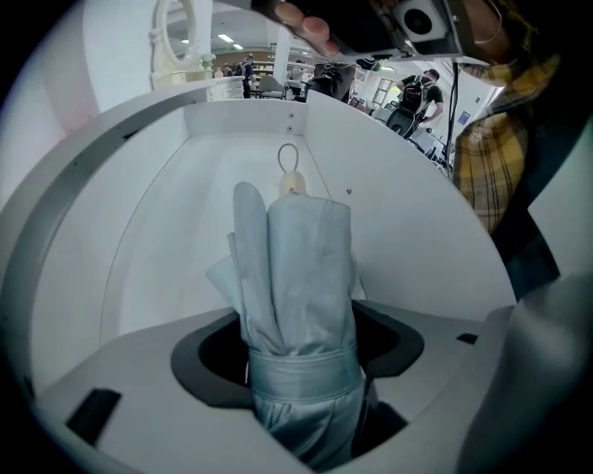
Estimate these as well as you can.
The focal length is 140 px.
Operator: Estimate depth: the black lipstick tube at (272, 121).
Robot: Not in the image.
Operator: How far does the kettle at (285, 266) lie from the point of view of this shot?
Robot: Not found.
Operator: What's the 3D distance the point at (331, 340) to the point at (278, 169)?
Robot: 22.1 cm.
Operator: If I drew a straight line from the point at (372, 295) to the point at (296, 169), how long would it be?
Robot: 20.2 cm.
